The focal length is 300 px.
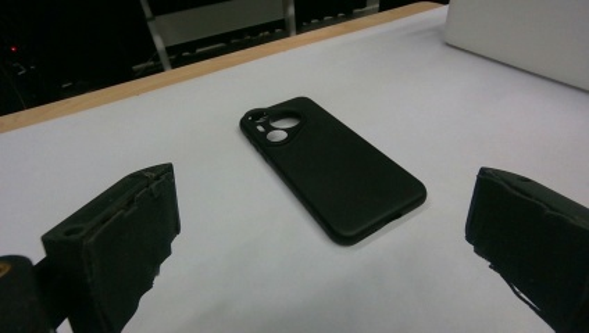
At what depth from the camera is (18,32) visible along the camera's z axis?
4.849 ft

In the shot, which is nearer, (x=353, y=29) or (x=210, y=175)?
(x=210, y=175)

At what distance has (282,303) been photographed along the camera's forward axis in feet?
0.535

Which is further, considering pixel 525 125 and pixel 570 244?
pixel 525 125

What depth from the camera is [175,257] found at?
0.188 metres

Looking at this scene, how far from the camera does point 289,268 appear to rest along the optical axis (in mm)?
178

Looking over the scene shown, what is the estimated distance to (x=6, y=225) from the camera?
0.216m

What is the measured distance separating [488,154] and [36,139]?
415 mm

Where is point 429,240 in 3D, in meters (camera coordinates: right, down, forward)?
(0.084, 0.046, 0.186)

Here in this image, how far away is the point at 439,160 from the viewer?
0.239 m

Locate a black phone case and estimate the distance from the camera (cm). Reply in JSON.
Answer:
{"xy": [334, 169], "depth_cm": 22.6}

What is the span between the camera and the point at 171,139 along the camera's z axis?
283 mm

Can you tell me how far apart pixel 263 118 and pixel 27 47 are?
190.7 centimetres

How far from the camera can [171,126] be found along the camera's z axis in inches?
11.79

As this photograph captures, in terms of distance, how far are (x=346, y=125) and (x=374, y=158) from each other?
62 millimetres

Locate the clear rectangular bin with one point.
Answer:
(521,35)

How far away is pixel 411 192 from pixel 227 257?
0.423ft

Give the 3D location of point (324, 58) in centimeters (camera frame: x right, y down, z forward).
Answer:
(3.9, -14.3, 39.7)

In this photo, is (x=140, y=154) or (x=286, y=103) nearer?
(x=140, y=154)
